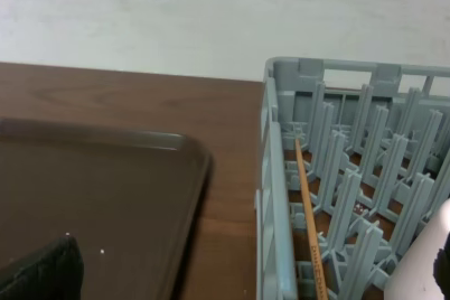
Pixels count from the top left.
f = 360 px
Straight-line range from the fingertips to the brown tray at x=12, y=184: 356mm.
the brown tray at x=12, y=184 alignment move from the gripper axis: Left 241mm, down 124mm.
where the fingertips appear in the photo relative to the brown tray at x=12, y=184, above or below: Below.
